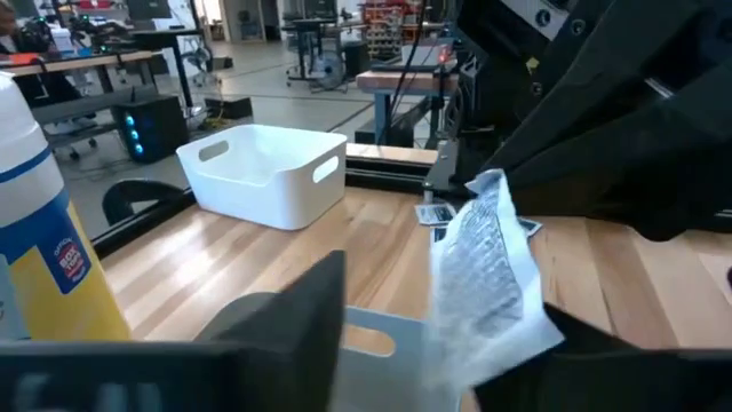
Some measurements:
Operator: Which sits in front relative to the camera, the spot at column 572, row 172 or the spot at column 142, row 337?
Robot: the spot at column 572, row 172
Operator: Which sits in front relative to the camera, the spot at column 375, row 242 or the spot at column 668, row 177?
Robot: the spot at column 668, row 177
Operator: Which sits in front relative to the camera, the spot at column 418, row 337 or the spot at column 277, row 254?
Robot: the spot at column 418, row 337
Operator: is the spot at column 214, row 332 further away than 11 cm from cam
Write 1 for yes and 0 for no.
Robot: 1
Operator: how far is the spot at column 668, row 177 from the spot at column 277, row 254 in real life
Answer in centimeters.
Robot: 35.8 cm
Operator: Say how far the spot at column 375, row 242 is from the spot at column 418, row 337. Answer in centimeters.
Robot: 22.7 cm
